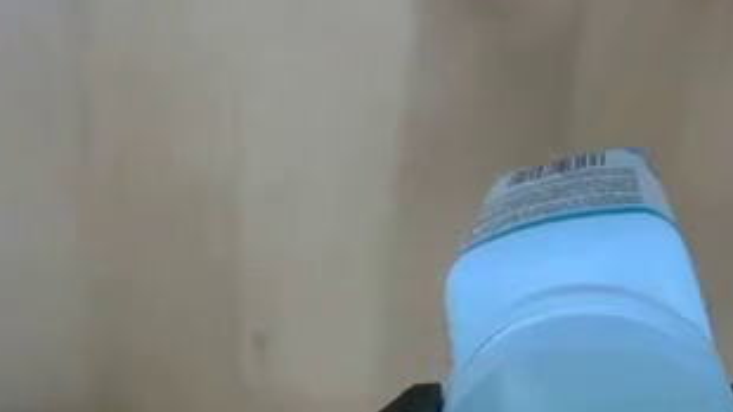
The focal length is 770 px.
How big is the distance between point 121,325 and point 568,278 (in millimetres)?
197

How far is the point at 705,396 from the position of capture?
80 mm

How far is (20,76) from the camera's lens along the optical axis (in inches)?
10.00

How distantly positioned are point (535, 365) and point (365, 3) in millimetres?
166

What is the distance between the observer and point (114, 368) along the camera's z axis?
26.9 centimetres

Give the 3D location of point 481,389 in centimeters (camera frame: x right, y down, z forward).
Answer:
(1.4, 2.2, 8.9)

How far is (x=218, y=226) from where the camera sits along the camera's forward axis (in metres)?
0.253

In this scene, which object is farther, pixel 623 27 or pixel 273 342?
pixel 273 342

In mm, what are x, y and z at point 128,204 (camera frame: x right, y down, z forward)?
(-72, 1, 257)

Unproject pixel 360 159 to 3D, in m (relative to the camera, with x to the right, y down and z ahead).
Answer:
(-0.001, -0.014, 0.242)

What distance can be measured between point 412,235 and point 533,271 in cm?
14.0

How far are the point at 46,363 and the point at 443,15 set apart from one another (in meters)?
0.172

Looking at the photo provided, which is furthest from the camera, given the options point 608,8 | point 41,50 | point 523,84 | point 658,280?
point 41,50

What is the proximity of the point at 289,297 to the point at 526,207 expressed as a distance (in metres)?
0.145

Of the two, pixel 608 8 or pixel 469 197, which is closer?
pixel 608 8

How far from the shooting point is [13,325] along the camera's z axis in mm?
271

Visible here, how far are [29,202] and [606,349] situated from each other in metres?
0.220

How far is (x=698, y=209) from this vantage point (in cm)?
18.3

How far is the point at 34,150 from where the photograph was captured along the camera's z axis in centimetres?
25.8

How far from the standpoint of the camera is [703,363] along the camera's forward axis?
3.20 inches

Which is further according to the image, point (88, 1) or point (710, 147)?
point (88, 1)

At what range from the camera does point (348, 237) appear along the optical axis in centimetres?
24.7

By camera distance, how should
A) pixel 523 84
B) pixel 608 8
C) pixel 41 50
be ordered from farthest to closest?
pixel 41 50 → pixel 523 84 → pixel 608 8
